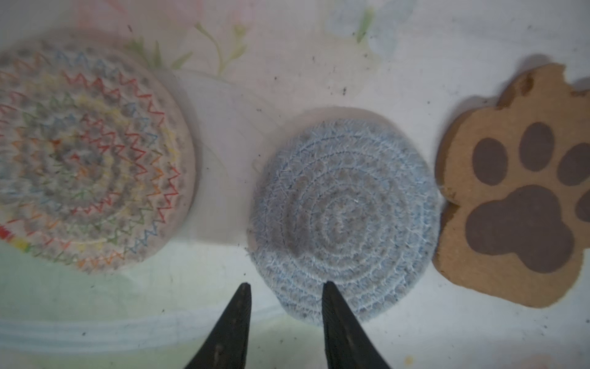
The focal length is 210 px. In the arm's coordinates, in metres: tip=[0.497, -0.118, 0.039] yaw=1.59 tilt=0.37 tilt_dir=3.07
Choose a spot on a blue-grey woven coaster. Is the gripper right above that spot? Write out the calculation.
Blue-grey woven coaster: pixel (344, 217)
Spot straight below the gripper: (284, 269)
Gap right in the image ≈ 0.034 m
Gap up in the image ≈ 0.029 m
Image right, in the arm's axes = (cos(yaw), sin(yaw)) = (cos(1.59), sin(1.59)) = (-0.019, 1.000)
Image up, in the arm's axes = (-sin(yaw), cos(yaw)) = (-1.000, -0.019)
Move = gap right × image right + gap up × image up = 0.034 × (-0.019, 1.000) + 0.029 × (-1.000, -0.019) = (-0.030, 0.033) m
Goal = tip + move = (0.497, -0.118) + (-0.030, 0.033) = (0.467, -0.085) m
Distance to move = √((-0.030)² + 0.033²) = 0.045 m
Lined up (within 0.02 m)? 0.045 ≥ 0.02, so no
